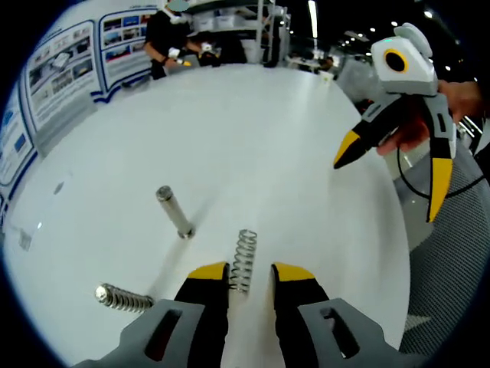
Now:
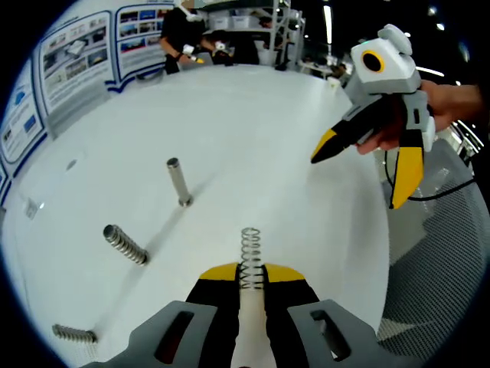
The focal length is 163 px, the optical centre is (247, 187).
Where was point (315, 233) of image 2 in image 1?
[339, 252]
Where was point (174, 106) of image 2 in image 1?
[163, 114]
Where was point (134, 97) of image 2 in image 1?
[121, 109]
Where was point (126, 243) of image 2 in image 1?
[125, 299]
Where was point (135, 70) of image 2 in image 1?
[122, 79]
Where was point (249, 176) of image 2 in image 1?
[258, 192]
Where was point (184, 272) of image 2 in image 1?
hidden
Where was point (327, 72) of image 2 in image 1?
[315, 66]
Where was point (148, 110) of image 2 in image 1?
[135, 122]
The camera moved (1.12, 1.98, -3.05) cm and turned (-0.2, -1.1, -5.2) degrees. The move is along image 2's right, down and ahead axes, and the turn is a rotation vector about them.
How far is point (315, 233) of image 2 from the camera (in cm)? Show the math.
Same point in image 1: (339, 252)
Lens distortion: too large to triangulate
Depth ≈ 15.5 cm
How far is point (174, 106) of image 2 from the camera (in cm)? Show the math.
Same point in image 1: (163, 114)
Lens distortion: too large to triangulate
Depth ≈ 36.7 cm
